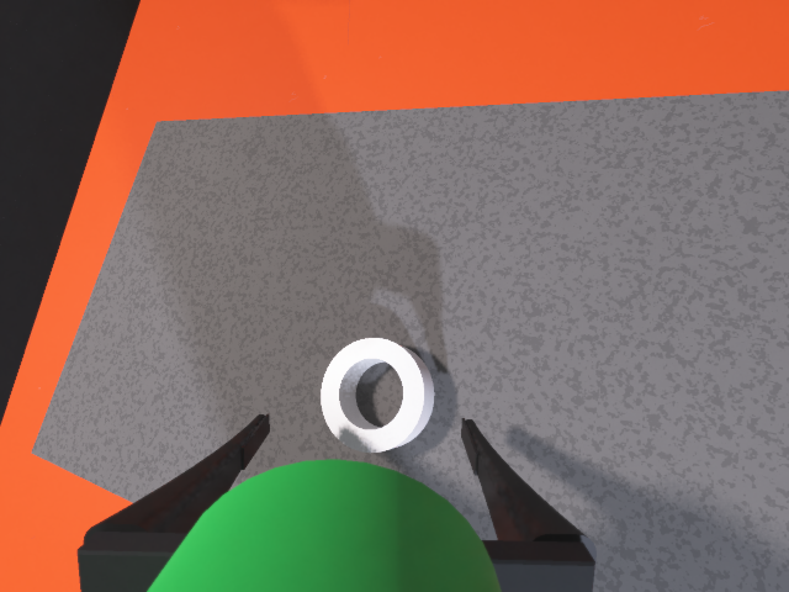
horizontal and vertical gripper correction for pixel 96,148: left: 24.7 cm, up: 15.4 cm
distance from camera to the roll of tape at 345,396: 18.9 cm
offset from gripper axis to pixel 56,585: left: 19.1 cm, down: 13.1 cm
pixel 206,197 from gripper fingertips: 20.9 cm
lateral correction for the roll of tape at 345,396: left
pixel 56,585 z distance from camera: 23.2 cm
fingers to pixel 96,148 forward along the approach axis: 20.3 cm
